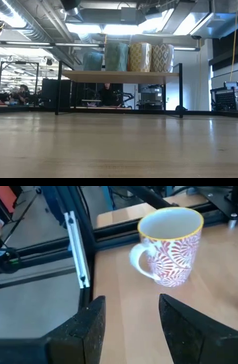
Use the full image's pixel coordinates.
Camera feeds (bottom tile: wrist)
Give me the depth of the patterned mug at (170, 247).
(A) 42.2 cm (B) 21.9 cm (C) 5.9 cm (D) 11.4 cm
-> B
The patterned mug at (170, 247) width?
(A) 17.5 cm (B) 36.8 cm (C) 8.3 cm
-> C
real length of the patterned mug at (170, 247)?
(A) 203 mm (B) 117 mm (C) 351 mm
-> B
